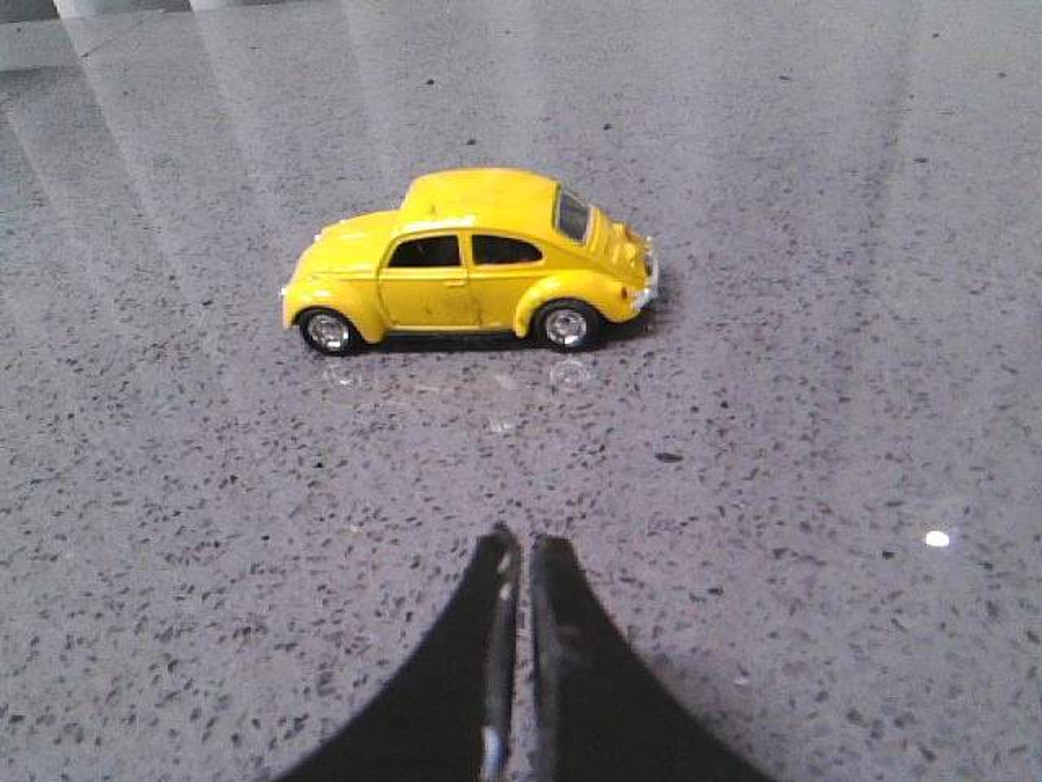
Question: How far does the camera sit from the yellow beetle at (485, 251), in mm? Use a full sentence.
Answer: The yellow beetle at (485, 251) lies at roughly 214 mm from the camera.

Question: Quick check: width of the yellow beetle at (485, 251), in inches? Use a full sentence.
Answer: From the image, the width of the yellow beetle at (485, 251) is estimated at 1.9 in.

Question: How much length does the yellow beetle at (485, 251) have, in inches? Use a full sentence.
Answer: Physically, the yellow beetle at (485, 251) is about 4.1 in in length.

